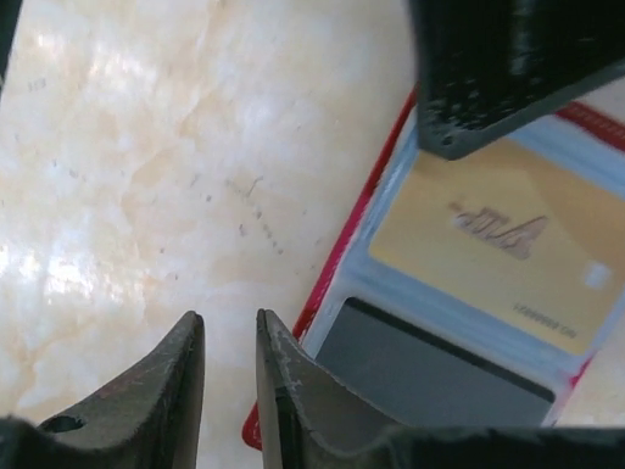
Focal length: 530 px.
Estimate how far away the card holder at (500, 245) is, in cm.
18.5
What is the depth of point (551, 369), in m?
0.185
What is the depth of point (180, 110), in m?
0.180
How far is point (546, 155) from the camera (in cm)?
17.2
